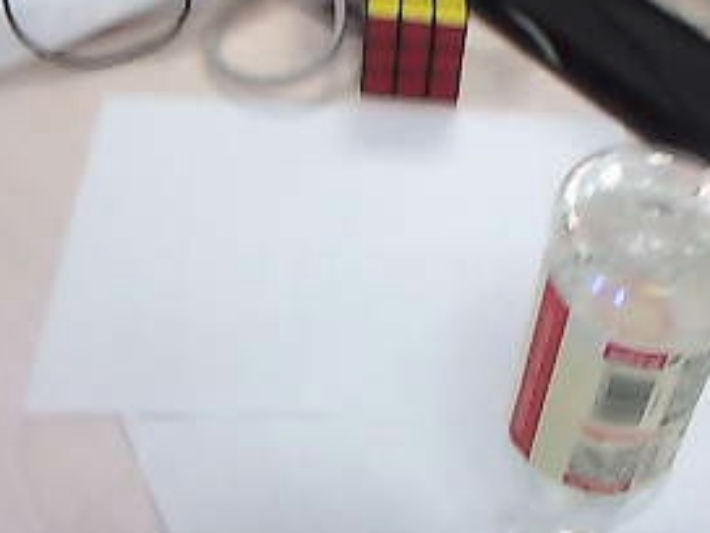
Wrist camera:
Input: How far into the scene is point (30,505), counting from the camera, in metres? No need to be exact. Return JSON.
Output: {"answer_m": 0.51}
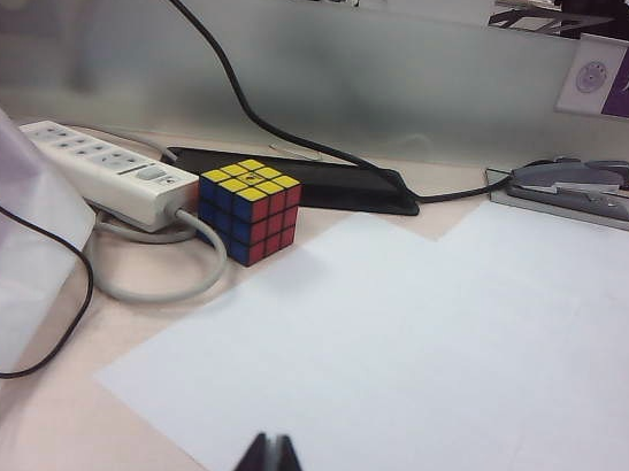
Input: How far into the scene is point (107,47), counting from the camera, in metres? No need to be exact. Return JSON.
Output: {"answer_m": 0.55}
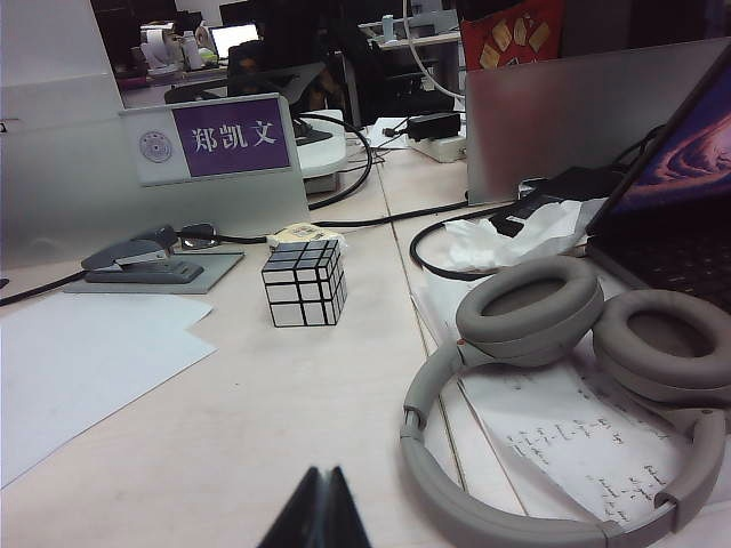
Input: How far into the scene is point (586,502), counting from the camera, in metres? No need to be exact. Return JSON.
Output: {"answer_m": 0.27}
